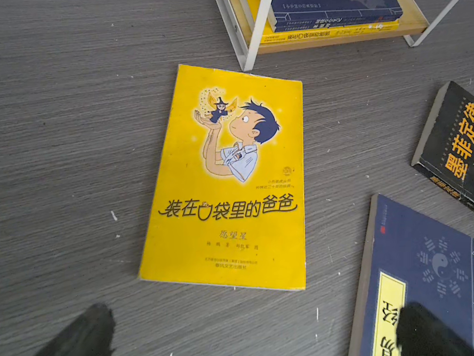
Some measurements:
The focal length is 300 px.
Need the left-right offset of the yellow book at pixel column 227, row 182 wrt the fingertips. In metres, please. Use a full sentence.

The left/right gap between the gripper fingers and the yellow book at pixel column 227, row 182 measures 0.023 m left.

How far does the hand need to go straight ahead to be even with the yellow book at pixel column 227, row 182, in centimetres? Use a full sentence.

Moving straight along its axis, the tool tip reaches the level of the yellow book at pixel column 227, row 182 after 19.1 cm.

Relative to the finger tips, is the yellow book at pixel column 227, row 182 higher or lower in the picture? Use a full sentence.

The yellow book at pixel column 227, row 182 is higher in the picture.

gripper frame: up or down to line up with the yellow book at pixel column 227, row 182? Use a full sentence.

In the gripper's own frame, pointing straight at the yellow book at pixel column 227, row 182 requires the gripper to move down.

